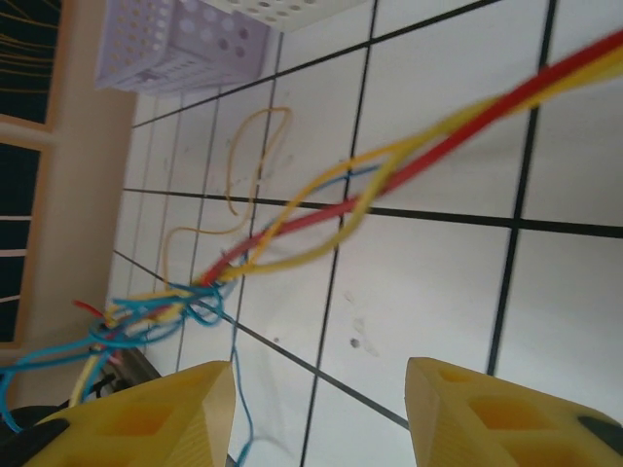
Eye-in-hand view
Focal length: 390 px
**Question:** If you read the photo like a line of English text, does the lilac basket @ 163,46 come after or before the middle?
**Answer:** Before.

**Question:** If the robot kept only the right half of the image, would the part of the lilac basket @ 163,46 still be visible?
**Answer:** No.

